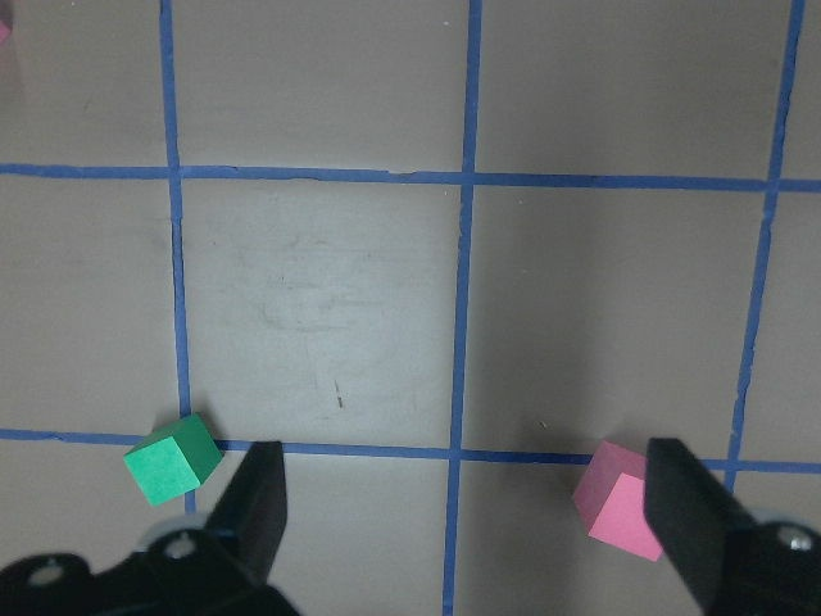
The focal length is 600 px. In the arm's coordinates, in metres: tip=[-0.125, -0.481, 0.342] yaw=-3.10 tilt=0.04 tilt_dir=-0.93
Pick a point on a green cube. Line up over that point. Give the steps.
Green cube: pixel (175, 458)
Spot straight below the gripper: (452, 279)
Offset right in the image ~ -0.228 m
Offset up in the image ~ -0.139 m
Image right, in the arm's axes = (cos(yaw), sin(yaw)) = (cos(-3.10), sin(-3.10)) = (-0.999, -0.042)
Image up, in the arm's axes = (-sin(yaw), cos(yaw)) = (0.042, -0.999)
Move = offset right * image right + offset up * image up = -0.228 * (-0.999, -0.042) + (-0.139) * (0.042, -0.999) = (0.222, 0.148) m
Target = tip + move = (-0.125, -0.481) + (0.222, 0.148) = (0.097, -0.333) m
Distance to move = sqrt(0.222**2 + 0.148**2) = 0.267 m
Lined up to begin with (within 0.02 m)? 0.267 >= 0.02, so no
